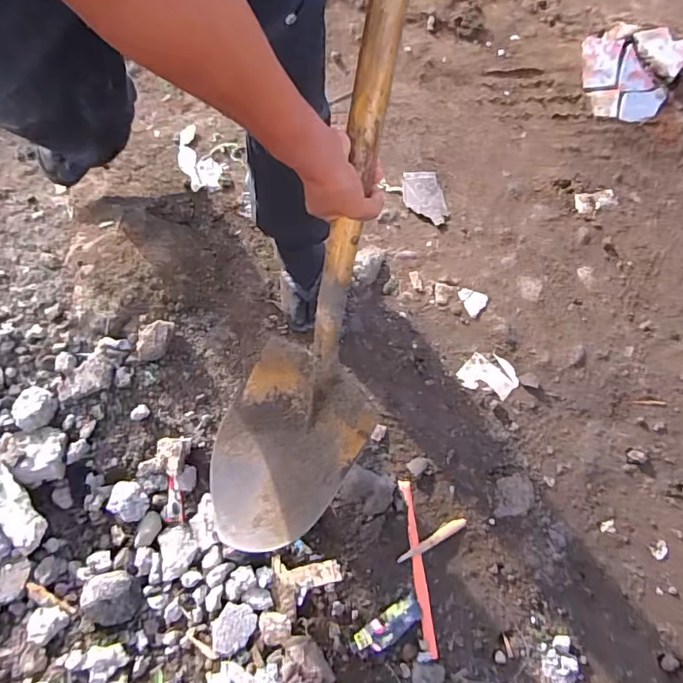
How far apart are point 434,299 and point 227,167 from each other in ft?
1.67

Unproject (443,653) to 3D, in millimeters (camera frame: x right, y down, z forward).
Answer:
(160, 491, 780)

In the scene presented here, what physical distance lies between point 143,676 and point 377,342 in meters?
0.62

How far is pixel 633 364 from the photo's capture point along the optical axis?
915 mm

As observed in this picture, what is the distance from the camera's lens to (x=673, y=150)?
1.04 m

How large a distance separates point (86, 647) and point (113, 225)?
693 millimetres

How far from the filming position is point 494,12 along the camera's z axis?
3.563 ft

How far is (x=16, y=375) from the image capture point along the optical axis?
0.84 metres

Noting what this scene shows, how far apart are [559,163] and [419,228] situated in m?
0.33

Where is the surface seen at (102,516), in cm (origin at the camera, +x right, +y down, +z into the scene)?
(-38.7, 28.3, 80.2)

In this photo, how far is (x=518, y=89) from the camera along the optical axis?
1062mm

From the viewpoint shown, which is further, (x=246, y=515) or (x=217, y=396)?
(x=217, y=396)

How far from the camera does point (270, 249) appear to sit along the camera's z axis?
97.0cm

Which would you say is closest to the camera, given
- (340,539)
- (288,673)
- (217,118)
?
(288,673)

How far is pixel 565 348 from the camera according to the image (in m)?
0.92

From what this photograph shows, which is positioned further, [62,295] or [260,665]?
[62,295]

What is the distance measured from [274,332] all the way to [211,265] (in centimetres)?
18.1

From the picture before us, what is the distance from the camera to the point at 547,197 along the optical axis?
1.00 metres

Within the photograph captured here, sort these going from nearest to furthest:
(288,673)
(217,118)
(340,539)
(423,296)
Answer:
(288,673), (340,539), (423,296), (217,118)

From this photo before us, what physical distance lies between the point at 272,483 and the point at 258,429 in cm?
8.4

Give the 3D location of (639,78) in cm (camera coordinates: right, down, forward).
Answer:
(62.7, -55.3, 104.2)

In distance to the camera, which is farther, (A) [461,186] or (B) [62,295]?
(A) [461,186]

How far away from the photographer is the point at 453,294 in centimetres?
95.1
